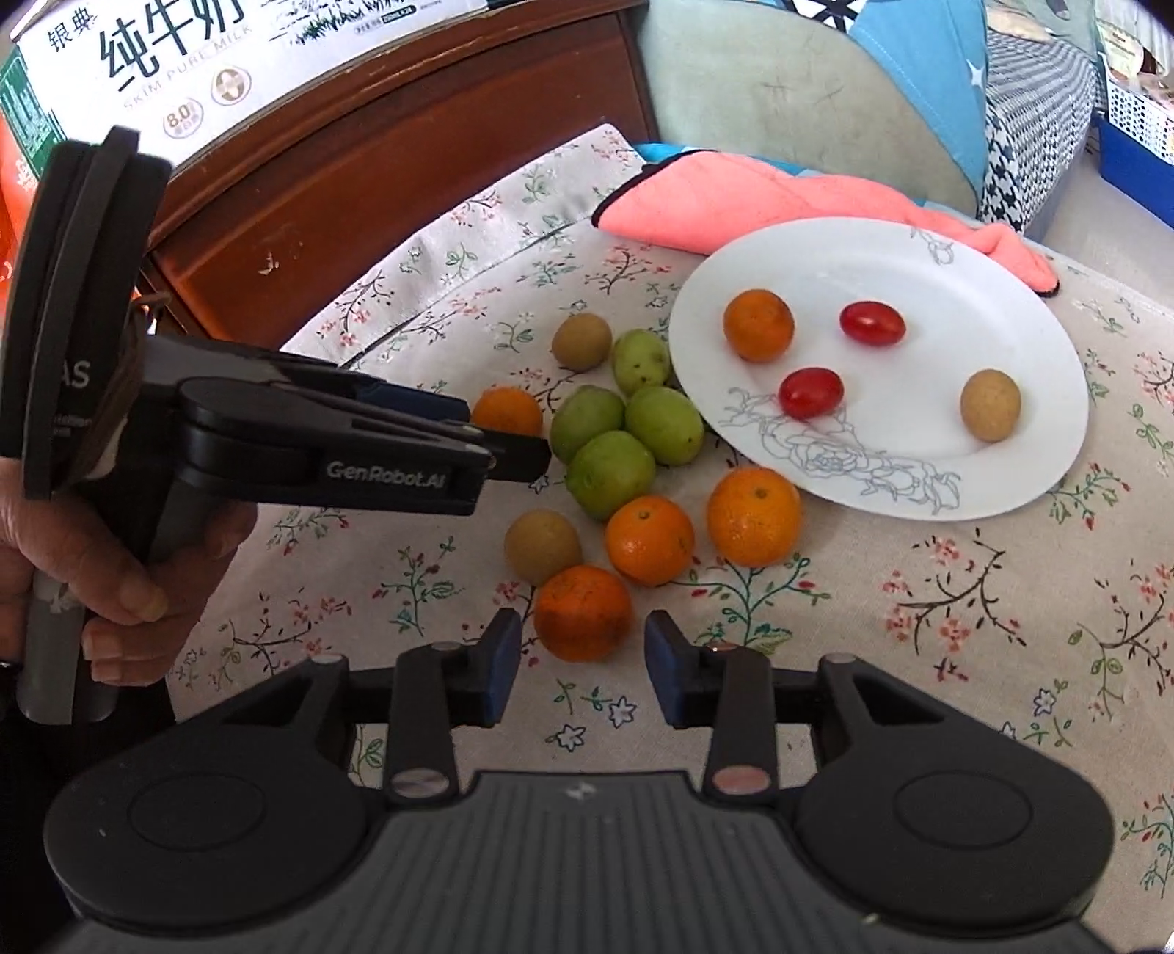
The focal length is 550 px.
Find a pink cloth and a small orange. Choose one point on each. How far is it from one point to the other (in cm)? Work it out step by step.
Pink cloth: at (698, 200), depth ≈ 30.1 cm
Small orange: at (756, 511), depth ≈ 16.6 cm
Offset across the image ≈ 19.0 cm
Depth offset = 30.1 - 16.6 = 13.5 cm
Straight-line distance = √(offset across the image² + depth offset²) = √(19.0² + 13.5²) = 23.3 cm
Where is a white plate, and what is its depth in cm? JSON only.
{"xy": [894, 452], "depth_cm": 18.5}
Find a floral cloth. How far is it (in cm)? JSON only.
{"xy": [1037, 617], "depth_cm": 13.6}
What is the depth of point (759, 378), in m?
0.221
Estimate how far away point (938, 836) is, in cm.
4.0
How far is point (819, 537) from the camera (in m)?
0.180
